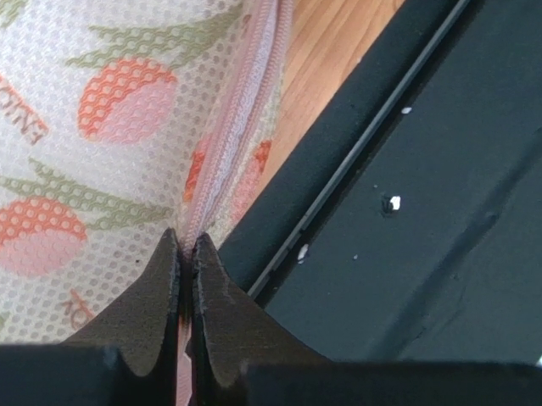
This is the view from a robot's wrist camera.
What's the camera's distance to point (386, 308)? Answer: Approximately 23.9 cm.
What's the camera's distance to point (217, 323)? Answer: It's roughly 8.8 cm from the lens.
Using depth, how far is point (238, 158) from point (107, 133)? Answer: Estimated: 3.9 cm.
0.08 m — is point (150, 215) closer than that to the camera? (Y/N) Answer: N
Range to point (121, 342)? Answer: That's 7.8 cm.
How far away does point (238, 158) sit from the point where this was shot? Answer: It's roughly 14.6 cm from the lens.
